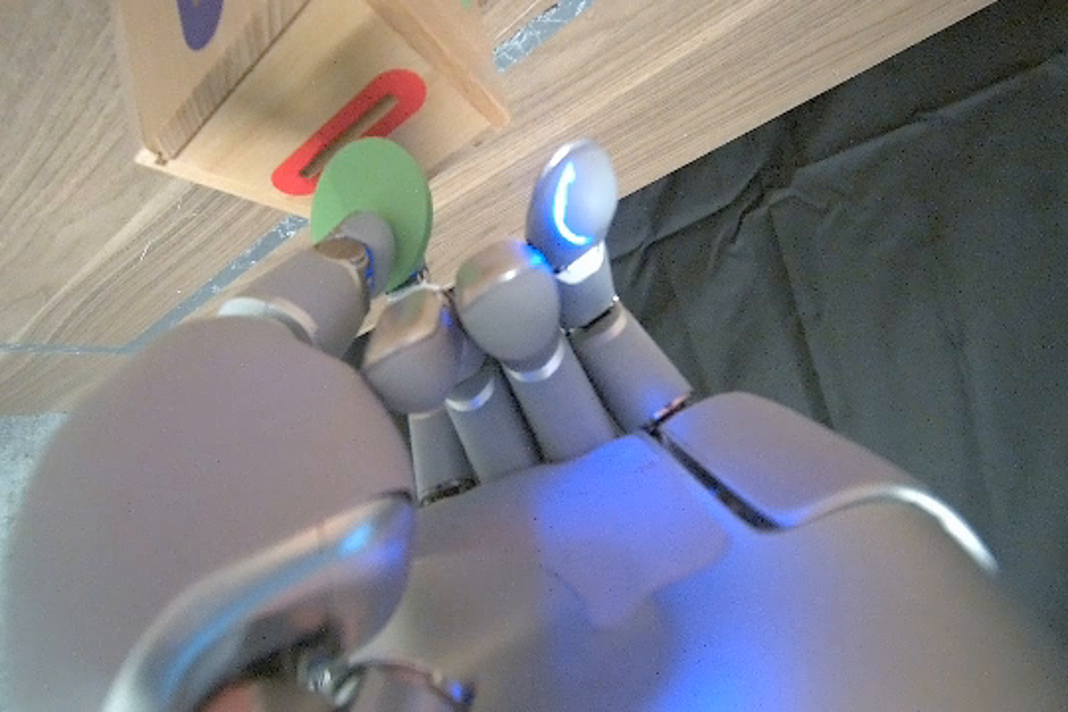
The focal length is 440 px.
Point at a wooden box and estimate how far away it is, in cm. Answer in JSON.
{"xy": [269, 80], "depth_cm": 12.0}
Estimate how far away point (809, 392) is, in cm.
45.4
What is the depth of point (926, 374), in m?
0.42
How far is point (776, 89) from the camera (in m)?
0.38
